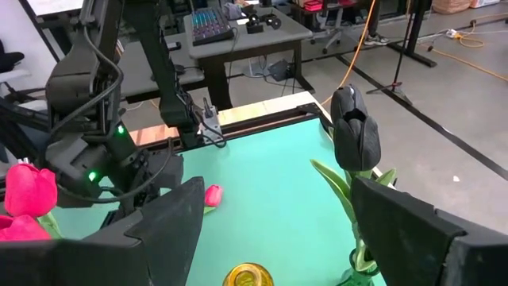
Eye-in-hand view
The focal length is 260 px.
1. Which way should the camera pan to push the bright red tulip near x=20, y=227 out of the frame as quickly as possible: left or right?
right
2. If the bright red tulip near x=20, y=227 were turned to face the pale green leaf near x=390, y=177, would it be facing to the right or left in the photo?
right
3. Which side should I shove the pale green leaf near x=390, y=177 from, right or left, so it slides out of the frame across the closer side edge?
left
